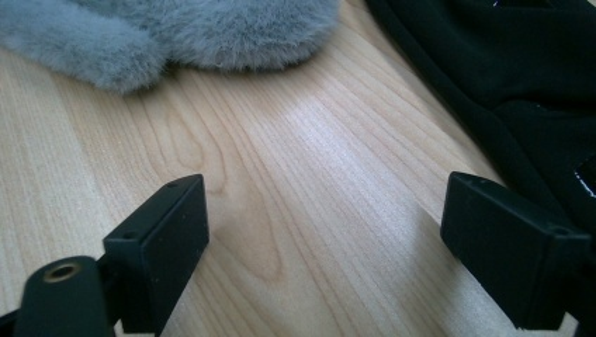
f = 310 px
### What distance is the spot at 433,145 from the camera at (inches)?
approx. 4.7 inches

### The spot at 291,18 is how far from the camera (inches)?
approx. 5.1 inches

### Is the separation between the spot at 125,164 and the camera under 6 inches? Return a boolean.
true

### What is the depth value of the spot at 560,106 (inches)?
approx. 4.4 inches

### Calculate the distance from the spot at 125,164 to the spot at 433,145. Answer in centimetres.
approx. 11.9 centimetres

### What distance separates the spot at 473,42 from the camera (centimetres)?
approx. 13.2 centimetres

